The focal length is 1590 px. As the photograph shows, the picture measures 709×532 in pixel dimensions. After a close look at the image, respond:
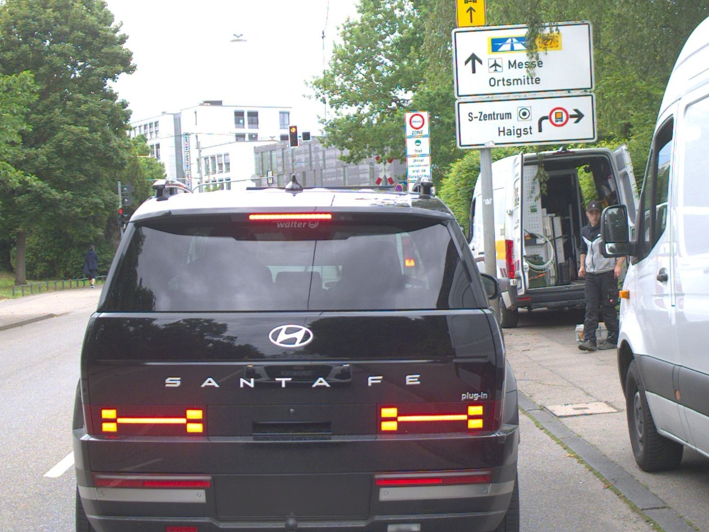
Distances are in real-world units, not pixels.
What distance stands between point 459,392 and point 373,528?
2.00 ft

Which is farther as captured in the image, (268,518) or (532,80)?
(532,80)

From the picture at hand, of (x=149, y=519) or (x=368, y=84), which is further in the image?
(x=368, y=84)

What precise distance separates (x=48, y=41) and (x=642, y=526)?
5239 cm

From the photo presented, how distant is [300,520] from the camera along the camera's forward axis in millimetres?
6177

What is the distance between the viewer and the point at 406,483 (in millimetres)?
5995

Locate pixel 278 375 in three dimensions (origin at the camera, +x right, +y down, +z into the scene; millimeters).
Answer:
(-287, 413, 6043)

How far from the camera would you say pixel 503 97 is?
22.9 m

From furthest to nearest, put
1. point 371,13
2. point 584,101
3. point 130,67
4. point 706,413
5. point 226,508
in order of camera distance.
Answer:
1. point 371,13
2. point 130,67
3. point 584,101
4. point 706,413
5. point 226,508

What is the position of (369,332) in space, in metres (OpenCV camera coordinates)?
(0.06, 0.25, 5.99)

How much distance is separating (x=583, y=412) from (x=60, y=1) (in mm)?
49472

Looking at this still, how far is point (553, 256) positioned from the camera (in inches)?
918

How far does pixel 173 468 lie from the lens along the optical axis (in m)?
6.01

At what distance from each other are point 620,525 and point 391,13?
2176 inches

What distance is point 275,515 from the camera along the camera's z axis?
5.95 m

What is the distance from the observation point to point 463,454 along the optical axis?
602 cm

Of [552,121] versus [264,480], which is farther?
[552,121]

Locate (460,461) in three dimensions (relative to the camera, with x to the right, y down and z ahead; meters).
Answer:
(0.40, 0.74, 6.04)

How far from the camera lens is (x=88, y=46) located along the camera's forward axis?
58038mm

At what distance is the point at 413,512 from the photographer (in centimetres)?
598

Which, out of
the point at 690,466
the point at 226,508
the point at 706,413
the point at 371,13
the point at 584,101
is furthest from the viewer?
the point at 371,13

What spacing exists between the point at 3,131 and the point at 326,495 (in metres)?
30.7

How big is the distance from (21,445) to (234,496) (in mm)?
6170
